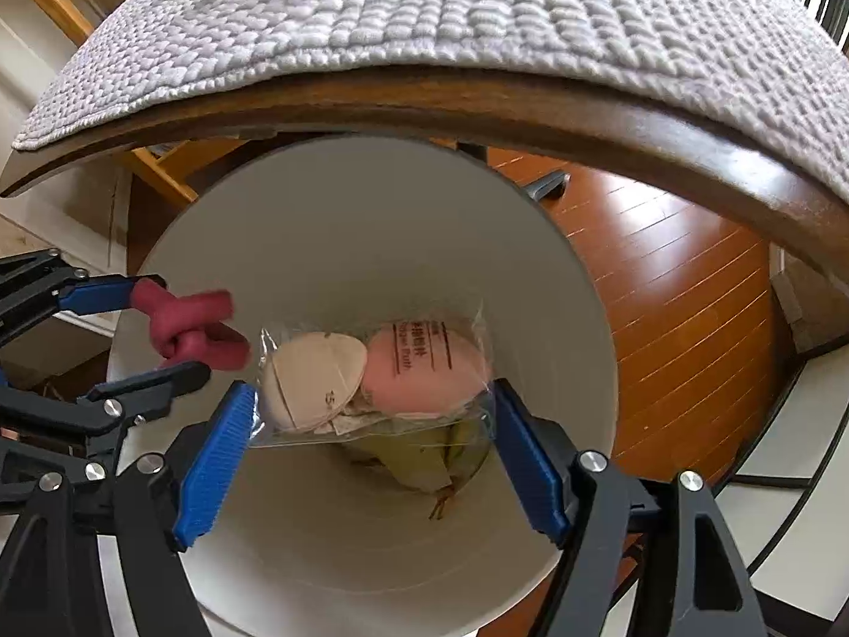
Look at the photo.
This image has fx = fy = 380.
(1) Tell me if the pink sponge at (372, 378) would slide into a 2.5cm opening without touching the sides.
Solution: no
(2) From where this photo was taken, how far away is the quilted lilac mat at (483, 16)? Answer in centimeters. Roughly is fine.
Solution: about 9cm
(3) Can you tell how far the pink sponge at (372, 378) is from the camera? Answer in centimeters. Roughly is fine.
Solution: about 11cm
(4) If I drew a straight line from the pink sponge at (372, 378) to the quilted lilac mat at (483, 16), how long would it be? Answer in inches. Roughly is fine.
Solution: about 5in
